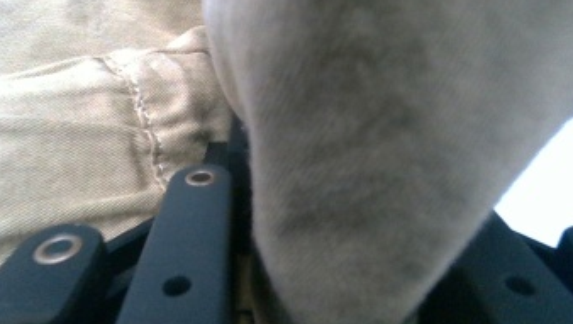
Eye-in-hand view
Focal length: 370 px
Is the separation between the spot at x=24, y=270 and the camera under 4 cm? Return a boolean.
False

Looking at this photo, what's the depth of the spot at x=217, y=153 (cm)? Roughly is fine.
10 cm.

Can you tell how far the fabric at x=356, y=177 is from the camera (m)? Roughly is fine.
0.06 m.

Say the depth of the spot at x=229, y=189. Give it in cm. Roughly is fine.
8 cm.

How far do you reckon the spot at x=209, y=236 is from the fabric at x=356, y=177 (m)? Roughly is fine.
0.03 m.

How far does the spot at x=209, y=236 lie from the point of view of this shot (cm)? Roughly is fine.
7 cm.

